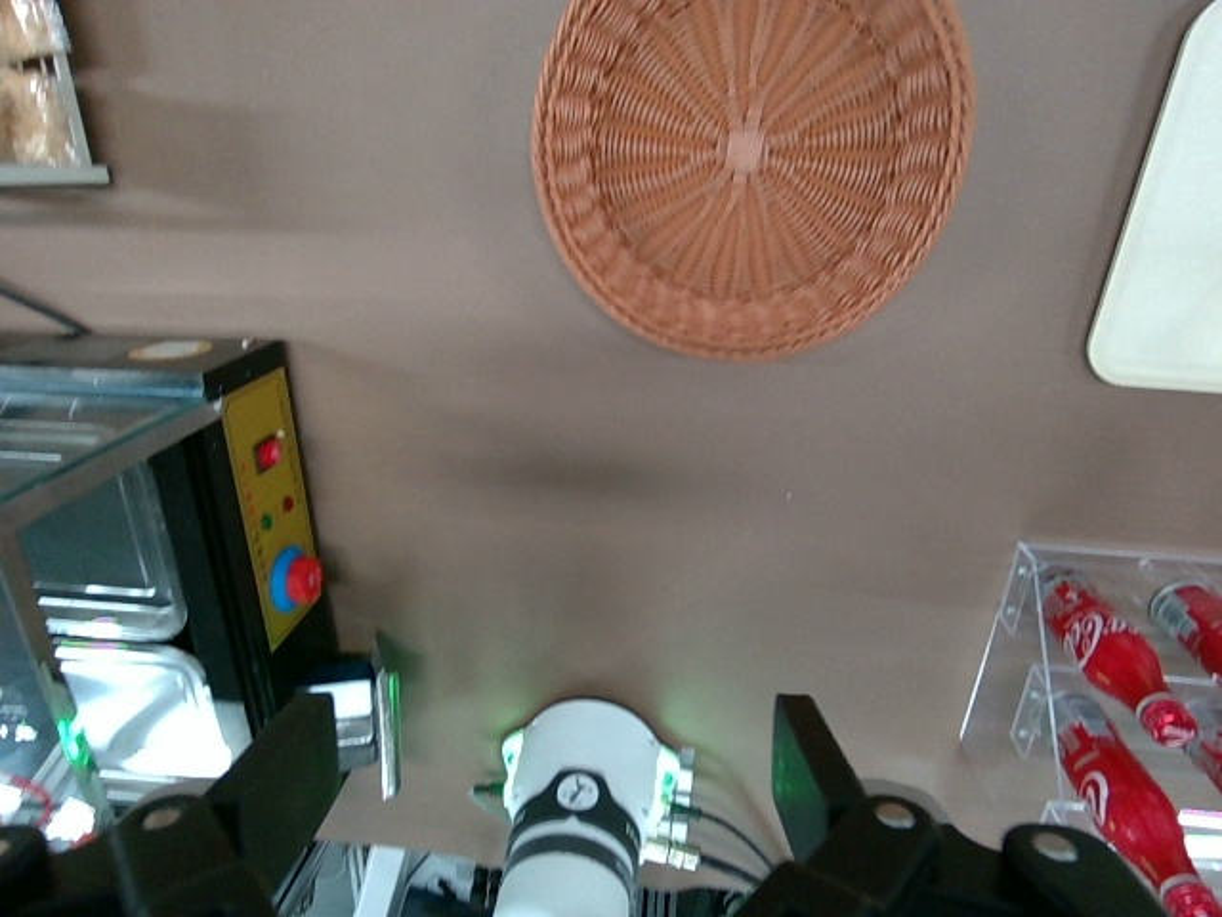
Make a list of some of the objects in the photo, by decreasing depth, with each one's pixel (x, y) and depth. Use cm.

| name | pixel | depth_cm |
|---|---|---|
| clear plastic container | [1009, 726] | 71.9 |
| clear plastic container | [149, 717] | 70.6 |
| clear plastic container | [102, 564] | 62.7 |
| white cutting board | [1158, 323] | 56.1 |
| red soda bottle | [1106, 648] | 54.9 |
| round wicker basket | [724, 178] | 54.9 |
| red soda bottle | [1125, 803] | 52.1 |

